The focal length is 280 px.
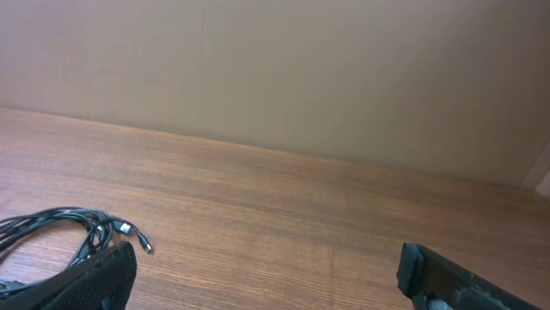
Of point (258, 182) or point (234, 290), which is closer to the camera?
point (234, 290)

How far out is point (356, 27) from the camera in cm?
53.1

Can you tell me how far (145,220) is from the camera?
0.377 metres

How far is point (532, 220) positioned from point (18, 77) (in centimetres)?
111.5

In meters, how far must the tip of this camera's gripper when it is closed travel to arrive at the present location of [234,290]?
0.233

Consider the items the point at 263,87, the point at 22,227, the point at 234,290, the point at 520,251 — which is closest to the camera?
the point at 234,290

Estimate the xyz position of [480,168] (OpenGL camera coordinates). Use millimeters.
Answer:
(466, -31, -616)

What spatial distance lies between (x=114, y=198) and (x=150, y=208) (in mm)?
61

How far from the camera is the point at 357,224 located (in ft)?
1.394

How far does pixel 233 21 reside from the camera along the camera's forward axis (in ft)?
1.804

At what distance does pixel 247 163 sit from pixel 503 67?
528mm

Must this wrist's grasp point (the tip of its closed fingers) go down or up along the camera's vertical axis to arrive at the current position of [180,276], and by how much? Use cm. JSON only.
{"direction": "down", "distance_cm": 9.9}

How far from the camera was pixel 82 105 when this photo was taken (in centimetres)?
66.1

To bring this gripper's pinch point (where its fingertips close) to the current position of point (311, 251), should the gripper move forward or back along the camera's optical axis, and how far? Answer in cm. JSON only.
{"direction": "forward", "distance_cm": 26.9}

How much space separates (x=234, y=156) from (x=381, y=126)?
0.324m

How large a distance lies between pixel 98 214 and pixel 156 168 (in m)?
0.157

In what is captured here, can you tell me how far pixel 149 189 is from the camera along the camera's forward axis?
44.2cm

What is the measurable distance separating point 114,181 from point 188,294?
256mm

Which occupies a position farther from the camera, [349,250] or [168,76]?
[168,76]

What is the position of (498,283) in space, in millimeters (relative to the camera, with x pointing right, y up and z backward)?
(287, -164, -350)

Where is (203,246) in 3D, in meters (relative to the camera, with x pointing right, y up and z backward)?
(-0.086, -0.115, -0.348)

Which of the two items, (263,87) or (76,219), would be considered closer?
(76,219)

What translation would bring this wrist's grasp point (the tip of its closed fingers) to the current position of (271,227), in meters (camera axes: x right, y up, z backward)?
(-0.001, -0.069, -0.300)

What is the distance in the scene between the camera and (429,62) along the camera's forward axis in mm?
541

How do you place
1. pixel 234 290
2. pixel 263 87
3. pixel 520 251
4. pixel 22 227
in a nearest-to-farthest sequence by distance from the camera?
pixel 234 290, pixel 22 227, pixel 520 251, pixel 263 87

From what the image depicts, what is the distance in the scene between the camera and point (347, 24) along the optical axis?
20.87 inches

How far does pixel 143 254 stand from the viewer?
1.068 feet
